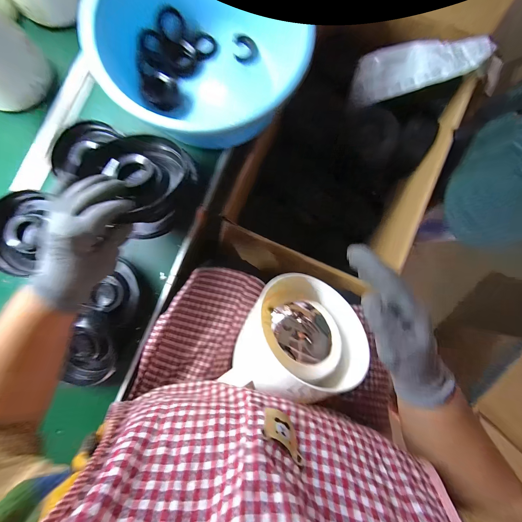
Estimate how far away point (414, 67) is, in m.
0.56
